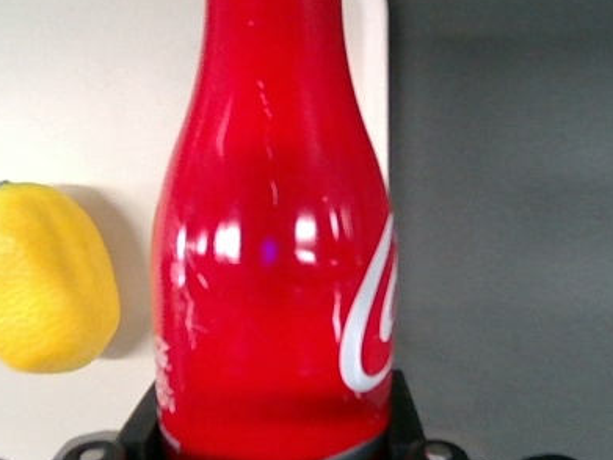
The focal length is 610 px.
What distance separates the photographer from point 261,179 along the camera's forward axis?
103 millimetres

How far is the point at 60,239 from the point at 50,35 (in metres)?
0.094

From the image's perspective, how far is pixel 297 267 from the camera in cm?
10.4

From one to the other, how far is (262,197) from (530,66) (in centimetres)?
20.2

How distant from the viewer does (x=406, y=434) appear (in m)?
0.119

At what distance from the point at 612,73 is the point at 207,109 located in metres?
0.222

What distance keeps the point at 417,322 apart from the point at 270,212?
0.636ft

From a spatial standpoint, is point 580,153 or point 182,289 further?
point 580,153

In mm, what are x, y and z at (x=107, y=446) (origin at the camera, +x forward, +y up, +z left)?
(113, -40, 37)

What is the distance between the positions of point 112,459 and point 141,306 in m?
0.179

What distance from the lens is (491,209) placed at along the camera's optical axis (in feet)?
0.895

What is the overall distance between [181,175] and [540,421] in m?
0.244

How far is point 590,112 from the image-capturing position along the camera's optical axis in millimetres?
264

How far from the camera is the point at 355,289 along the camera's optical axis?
0.108 metres

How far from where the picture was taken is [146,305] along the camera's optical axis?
28.3 centimetres

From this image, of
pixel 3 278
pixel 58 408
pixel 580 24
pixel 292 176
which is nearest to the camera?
pixel 292 176

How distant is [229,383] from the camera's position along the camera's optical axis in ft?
0.356

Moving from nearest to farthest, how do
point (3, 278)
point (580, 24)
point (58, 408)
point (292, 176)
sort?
1. point (292, 176)
2. point (3, 278)
3. point (580, 24)
4. point (58, 408)

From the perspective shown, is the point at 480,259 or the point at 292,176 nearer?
the point at 292,176

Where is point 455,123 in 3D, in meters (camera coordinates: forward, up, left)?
(0.267, 0.048, -0.066)

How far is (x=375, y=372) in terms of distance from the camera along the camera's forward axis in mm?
115

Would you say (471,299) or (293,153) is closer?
(293,153)

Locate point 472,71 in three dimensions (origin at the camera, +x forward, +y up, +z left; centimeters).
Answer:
(26.3, 7.0, -7.3)
